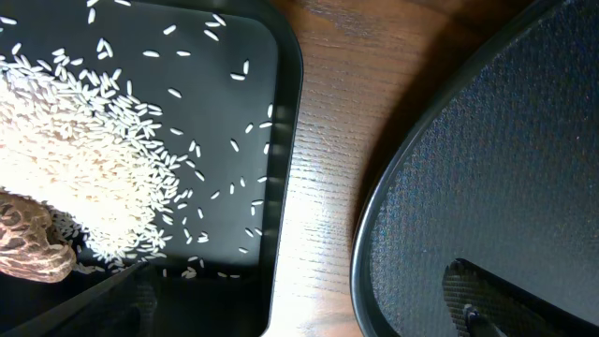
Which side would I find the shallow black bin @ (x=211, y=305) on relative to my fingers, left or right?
Easy: left.
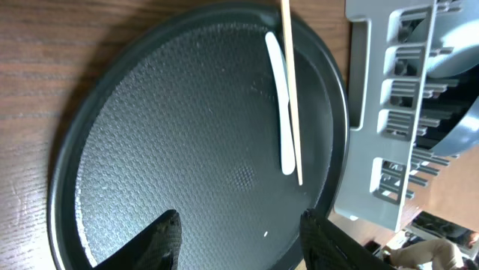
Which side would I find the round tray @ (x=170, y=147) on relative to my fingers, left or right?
Easy: left.
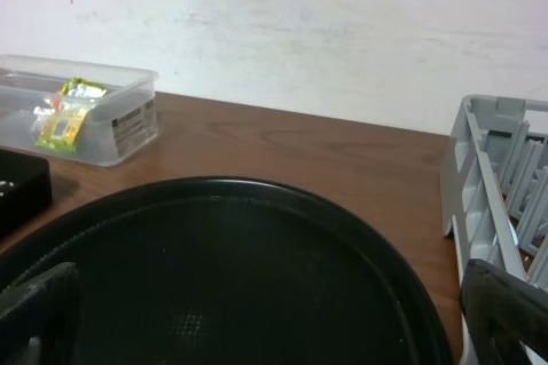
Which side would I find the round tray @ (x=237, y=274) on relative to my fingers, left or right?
Easy: left.
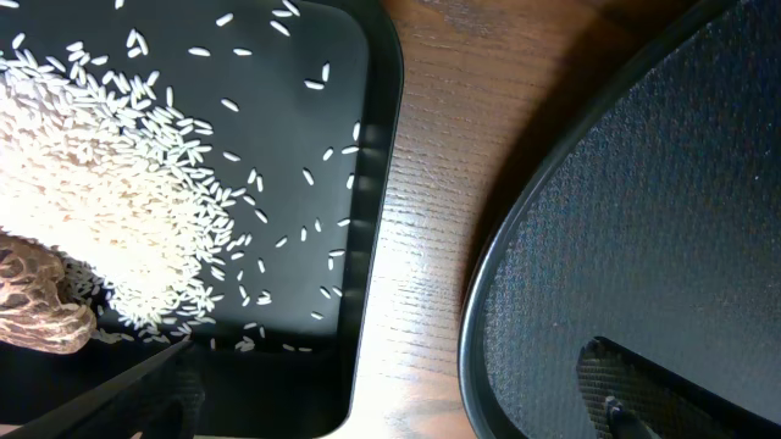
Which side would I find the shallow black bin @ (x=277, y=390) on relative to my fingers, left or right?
Easy: left.
